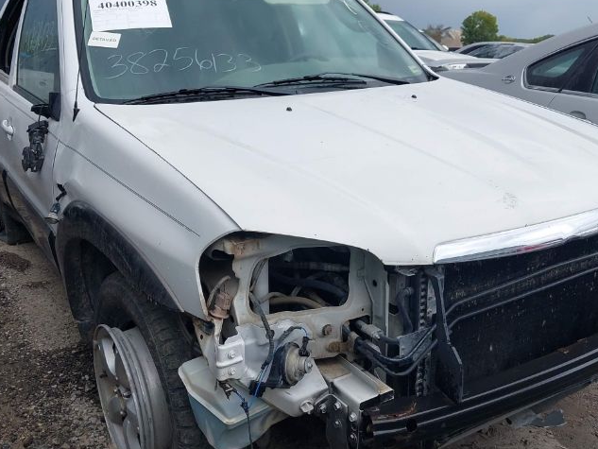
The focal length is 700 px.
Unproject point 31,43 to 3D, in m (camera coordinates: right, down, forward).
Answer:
(-1.35, -0.91, 3.46)

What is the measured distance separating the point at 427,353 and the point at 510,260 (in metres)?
0.42

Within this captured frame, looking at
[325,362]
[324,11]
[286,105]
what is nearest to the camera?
[325,362]

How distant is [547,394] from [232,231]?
1.13 meters

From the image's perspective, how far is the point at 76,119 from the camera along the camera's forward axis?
2.68 meters

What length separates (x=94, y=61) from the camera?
112 inches

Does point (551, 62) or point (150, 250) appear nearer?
point (150, 250)

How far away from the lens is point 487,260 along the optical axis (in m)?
2.12

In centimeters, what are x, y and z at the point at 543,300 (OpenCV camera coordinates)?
(80, 25, 231)

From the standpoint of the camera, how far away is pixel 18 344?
11.7 ft

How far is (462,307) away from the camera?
2100 mm

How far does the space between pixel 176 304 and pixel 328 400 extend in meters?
0.52

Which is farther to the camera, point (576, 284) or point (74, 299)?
point (74, 299)

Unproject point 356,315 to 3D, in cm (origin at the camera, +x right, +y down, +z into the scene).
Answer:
(17, 27, 207)

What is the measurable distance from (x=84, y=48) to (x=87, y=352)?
60.7 inches

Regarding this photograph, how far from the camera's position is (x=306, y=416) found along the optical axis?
81.9 inches

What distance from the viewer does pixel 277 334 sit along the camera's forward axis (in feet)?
6.42

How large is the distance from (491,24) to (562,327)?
95.9 feet

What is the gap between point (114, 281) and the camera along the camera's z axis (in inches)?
97.8

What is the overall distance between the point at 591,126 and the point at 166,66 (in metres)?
1.88

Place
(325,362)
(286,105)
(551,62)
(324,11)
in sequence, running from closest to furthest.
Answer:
(325,362), (286,105), (324,11), (551,62)

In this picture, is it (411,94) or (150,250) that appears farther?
(411,94)

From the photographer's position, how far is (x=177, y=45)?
2973 mm
